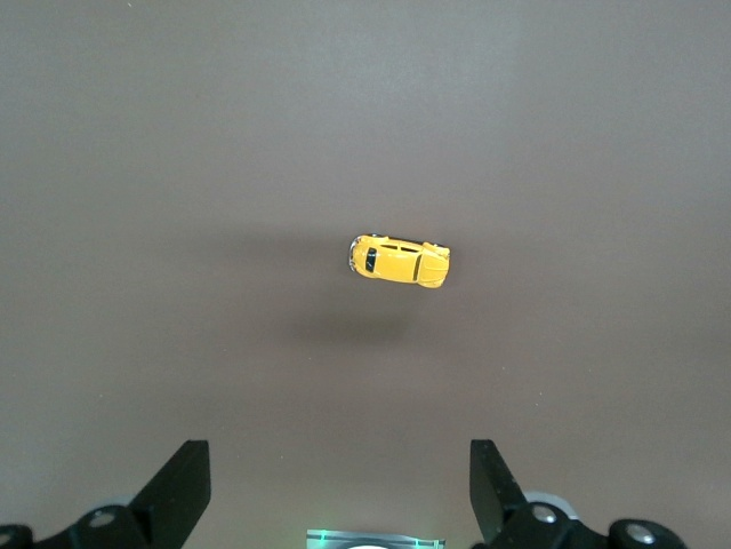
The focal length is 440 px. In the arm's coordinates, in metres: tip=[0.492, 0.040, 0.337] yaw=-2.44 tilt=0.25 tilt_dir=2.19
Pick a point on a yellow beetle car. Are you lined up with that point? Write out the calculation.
Yellow beetle car: at (396, 260)
Where the gripper would land: (365, 236)
Gap right in the picture ≈ 0.033 m
Gap up in the picture ≈ -0.020 m
Picture right, in the arm's axes = (cos(yaw), sin(yaw)) = (cos(-2.44), sin(-2.44)) = (-0.764, -0.645)
Picture up, in the arm's axes = (-sin(yaw), cos(yaw)) = (0.645, -0.764)
Move = gap right × picture right + gap up × picture up = 0.033 × (-0.764, -0.645) + (-0.020) × (0.645, -0.764) = (-0.038, -0.006) m
Target = tip + move = (0.492, 0.040) + (-0.038, -0.006) = (0.454, 0.034) m
Distance to move = √((-0.038)² + (-0.006)²) = 0.038 m
Lined up (within 0.02 m)? 0.038 ≥ 0.02, so no
